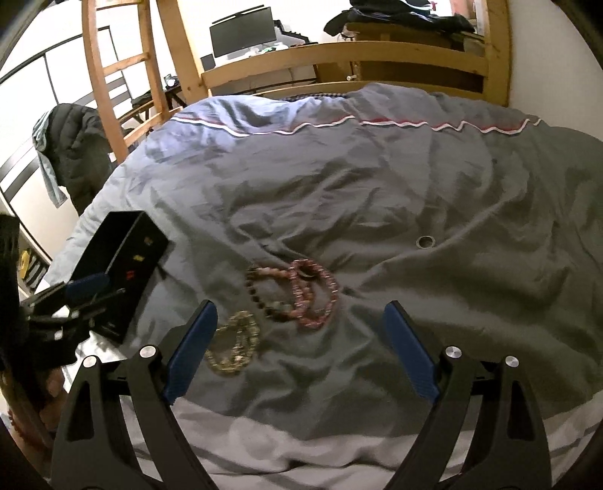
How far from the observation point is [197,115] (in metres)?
0.48

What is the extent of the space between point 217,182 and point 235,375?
29.1cm

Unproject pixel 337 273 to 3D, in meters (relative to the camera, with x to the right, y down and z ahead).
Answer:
(0.036, 0.031, 0.236)

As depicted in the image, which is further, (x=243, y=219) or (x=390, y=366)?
(x=243, y=219)

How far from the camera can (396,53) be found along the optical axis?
0.49m

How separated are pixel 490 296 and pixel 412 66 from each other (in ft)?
2.56

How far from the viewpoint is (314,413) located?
151 mm

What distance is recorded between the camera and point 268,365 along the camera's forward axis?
179mm

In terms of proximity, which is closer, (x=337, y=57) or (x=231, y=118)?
(x=231, y=118)

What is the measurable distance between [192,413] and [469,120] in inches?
25.00

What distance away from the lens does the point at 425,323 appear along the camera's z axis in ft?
0.49

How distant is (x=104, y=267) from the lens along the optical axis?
11.16 inches

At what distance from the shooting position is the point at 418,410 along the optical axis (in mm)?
131

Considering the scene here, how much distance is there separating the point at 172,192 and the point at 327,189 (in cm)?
27.5

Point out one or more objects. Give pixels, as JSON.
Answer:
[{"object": "small metal ring", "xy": [425, 241]}, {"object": "pink bracelet", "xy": [315, 296]}, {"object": "dark bead bracelet", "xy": [270, 294]}]

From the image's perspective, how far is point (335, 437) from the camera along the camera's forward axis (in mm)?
132

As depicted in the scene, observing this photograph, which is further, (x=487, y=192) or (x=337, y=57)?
(x=337, y=57)

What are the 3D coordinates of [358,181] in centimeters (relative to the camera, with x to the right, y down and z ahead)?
(7.4, -8.1, 29.1)
